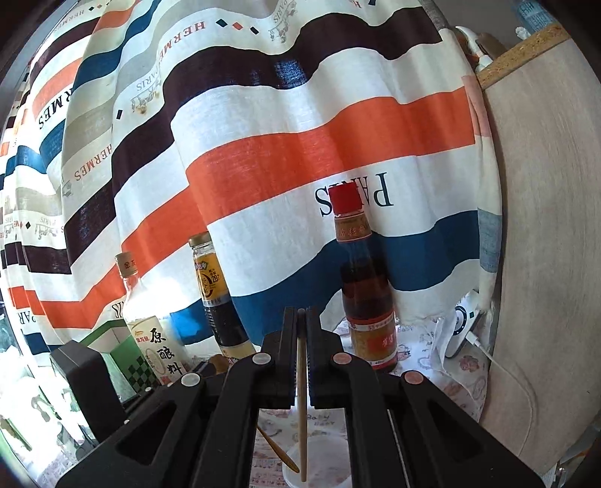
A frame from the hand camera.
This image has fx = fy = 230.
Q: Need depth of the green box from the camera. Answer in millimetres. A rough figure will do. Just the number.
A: 261
